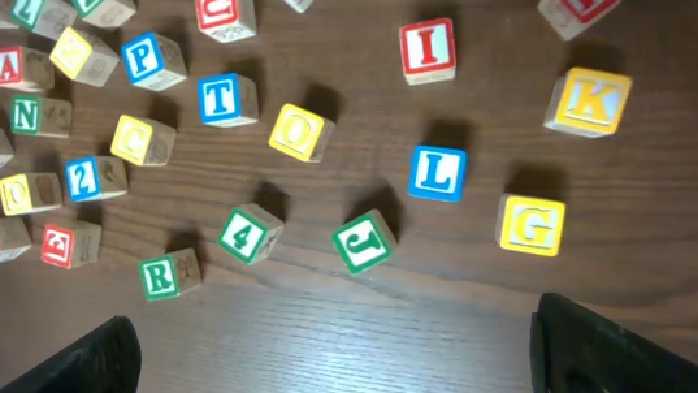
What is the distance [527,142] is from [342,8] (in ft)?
0.491

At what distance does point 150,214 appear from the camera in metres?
0.328

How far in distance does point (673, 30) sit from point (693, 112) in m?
0.048

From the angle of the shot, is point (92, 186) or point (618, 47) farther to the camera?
point (92, 186)

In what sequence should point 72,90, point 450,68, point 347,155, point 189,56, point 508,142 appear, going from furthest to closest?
point 72,90 → point 189,56 → point 347,155 → point 508,142 → point 450,68

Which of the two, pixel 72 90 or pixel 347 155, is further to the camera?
pixel 72 90

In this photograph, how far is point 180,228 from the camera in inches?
12.72

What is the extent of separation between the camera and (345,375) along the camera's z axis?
300 mm

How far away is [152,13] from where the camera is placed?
0.317 m

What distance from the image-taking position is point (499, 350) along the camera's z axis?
27.7 centimetres

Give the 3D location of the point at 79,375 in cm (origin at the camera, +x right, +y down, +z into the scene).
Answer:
(-4.9, 3.2, 7.4)

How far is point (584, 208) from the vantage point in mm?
261

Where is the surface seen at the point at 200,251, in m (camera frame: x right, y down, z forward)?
(-0.115, 0.043, 0.320)

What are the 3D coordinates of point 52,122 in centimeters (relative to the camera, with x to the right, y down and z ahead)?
(-23.9, -5.9, 32.3)

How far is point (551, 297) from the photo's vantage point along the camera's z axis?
0.310 ft

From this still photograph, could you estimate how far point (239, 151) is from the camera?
0.308m

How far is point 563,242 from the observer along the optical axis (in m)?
0.265

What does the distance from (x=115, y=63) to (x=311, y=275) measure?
0.230m

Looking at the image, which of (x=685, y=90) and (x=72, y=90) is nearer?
(x=685, y=90)

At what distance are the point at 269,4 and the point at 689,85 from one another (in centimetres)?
26.4

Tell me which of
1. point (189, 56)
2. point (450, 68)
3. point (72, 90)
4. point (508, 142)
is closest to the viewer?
point (450, 68)

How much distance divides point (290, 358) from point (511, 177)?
19.8cm

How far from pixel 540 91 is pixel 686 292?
141mm
